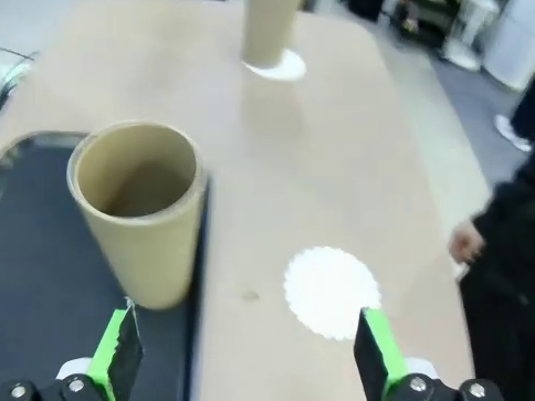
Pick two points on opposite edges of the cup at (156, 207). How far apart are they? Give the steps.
True size: about 8.2 cm
Edges: (95, 239), (206, 182)
Size in pixels = sqrt((206 - 95)^2 + (239 - 182)^2) = 125 px
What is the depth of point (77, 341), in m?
0.327
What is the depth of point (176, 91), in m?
0.543
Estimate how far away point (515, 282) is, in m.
0.482
